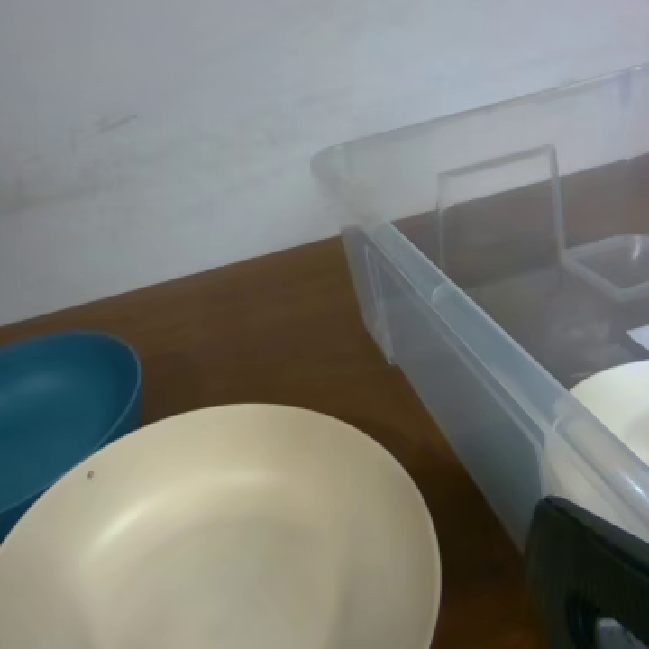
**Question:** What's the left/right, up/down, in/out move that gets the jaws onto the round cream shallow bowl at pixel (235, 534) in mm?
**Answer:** The arm brings its fingertips to the round cream shallow bowl at pixel (235, 534) by translating the gripper 10mm to the left, 167mm down and 162mm forward.

